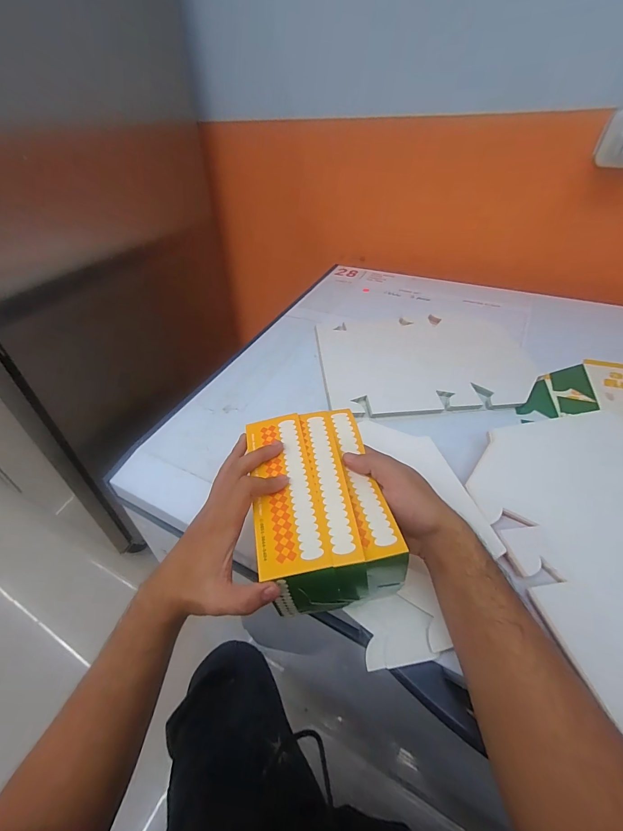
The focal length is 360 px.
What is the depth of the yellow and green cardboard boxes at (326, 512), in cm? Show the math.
Edges: (330, 411), (329, 611)
Actual span: about 19.5 cm
Span in the image = sqrt((330 - 329)^2 + (611 - 411)^2) = 200 px
Depth = focal length * actual span / span in the image = 360 * 19.5 / 200 = 35.1 cm
